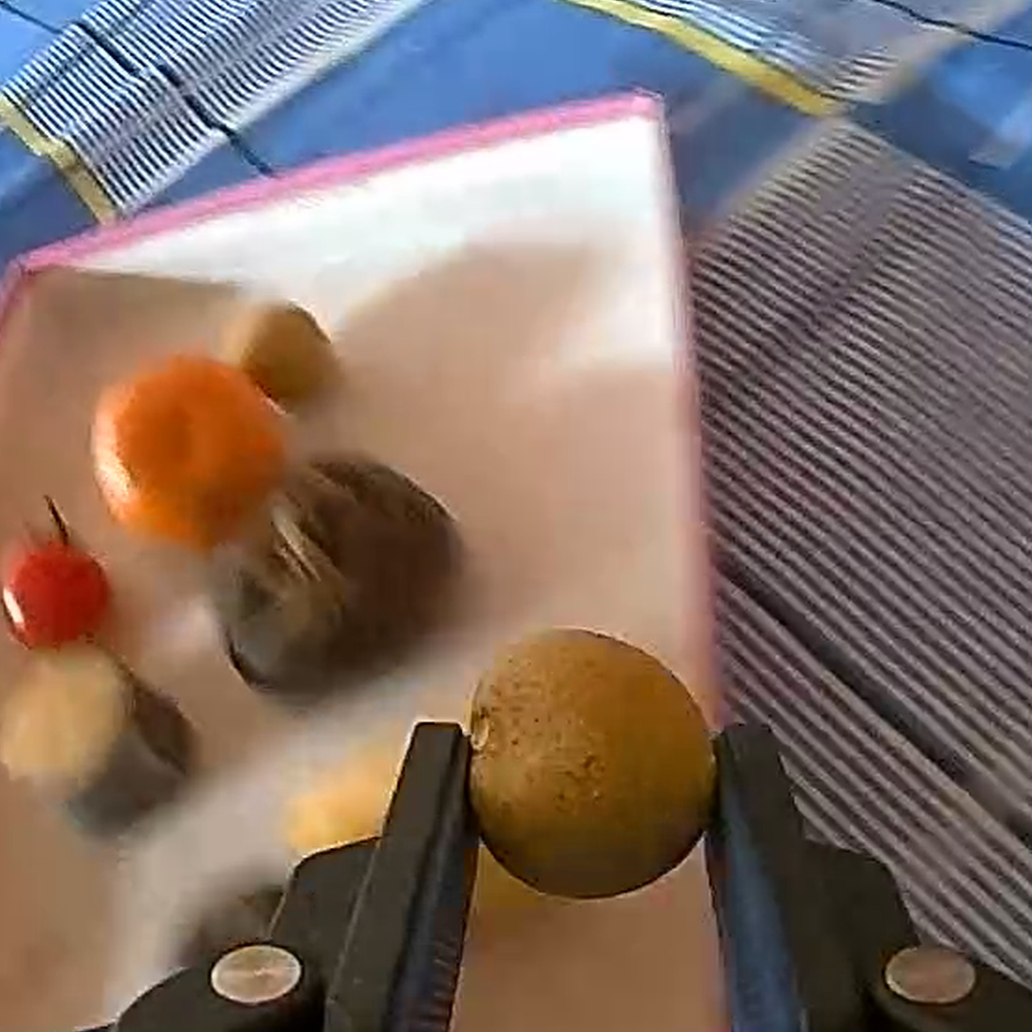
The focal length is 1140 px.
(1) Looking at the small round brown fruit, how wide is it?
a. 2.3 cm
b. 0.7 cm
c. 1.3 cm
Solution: a. 2.3 cm
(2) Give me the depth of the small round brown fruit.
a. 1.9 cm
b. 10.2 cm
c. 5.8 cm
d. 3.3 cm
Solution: b. 10.2 cm
